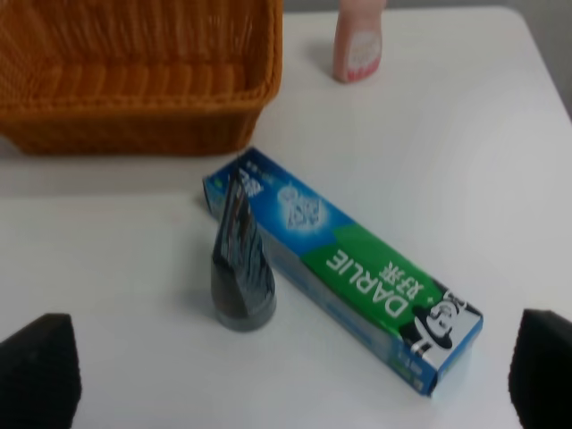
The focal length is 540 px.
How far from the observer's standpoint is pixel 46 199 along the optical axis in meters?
0.496

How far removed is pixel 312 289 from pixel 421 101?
0.858 ft

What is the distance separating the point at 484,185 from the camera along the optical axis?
499 mm

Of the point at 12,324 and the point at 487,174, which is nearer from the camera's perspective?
the point at 12,324

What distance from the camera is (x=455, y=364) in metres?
0.396

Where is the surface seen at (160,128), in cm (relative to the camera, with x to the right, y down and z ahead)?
(-11.1, -7.5, 47.1)

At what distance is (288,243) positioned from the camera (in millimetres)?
411

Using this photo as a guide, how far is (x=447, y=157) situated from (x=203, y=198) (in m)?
0.234

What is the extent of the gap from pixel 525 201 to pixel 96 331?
37.8 centimetres

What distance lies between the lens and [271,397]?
15.15 inches

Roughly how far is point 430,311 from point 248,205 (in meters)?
0.144

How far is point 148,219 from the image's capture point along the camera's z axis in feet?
1.578

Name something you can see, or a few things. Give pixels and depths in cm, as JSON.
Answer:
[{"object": "orange woven basket", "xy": [135, 125], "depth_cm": 46.8}, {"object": "blue-and-green DARLIE toothpaste box", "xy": [357, 269], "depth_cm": 39.6}, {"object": "dark tube", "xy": [242, 263], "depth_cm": 34.6}]

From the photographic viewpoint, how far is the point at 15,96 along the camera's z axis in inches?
21.34

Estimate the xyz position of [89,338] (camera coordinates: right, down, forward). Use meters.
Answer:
(-0.150, 0.093, 0.414)

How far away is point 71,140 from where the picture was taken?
0.499 metres

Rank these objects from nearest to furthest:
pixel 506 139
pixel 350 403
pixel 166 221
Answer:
pixel 350 403
pixel 166 221
pixel 506 139

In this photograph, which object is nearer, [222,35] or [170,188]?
[170,188]
